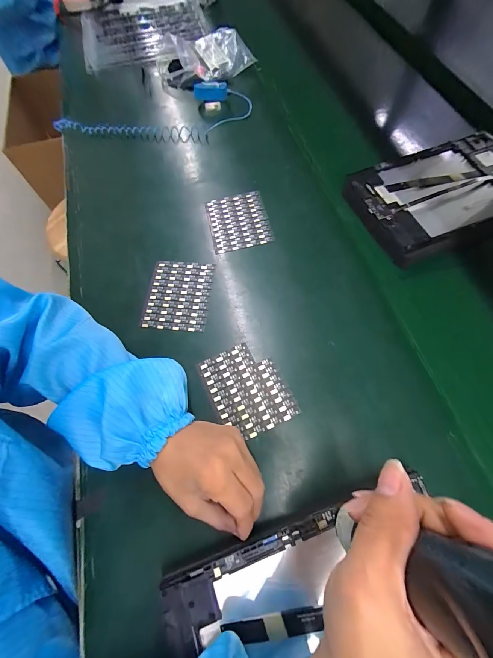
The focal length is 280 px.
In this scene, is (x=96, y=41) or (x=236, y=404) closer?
(x=236, y=404)

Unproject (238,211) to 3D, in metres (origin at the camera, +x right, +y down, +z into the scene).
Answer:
(-0.011, -0.171, 0.404)

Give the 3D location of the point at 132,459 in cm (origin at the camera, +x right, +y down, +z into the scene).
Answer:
(-10.1, 11.6, 24.8)

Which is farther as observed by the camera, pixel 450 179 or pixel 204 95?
pixel 204 95

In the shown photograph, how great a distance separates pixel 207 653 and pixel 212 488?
0.386 ft

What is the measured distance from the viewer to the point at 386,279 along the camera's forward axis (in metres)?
0.346

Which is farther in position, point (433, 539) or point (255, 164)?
point (255, 164)

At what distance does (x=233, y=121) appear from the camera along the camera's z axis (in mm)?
468

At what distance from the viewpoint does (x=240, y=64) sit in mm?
520

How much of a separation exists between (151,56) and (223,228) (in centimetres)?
48.4

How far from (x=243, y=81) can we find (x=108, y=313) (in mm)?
538

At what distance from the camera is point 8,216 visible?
912 mm

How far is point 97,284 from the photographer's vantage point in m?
0.376

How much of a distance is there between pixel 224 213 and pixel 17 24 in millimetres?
909

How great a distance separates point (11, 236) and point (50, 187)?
0.854ft

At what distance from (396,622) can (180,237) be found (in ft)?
1.346

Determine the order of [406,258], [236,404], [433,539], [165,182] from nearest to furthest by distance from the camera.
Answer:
[433,539] < [236,404] < [406,258] < [165,182]

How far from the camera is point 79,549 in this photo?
265 millimetres

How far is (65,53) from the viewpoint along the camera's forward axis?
0.724 metres

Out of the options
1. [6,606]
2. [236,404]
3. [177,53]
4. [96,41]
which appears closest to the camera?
[6,606]

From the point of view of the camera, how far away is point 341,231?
1.223 feet

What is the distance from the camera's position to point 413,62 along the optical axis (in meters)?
0.758

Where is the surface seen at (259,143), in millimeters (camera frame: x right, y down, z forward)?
(21, -298, 448)
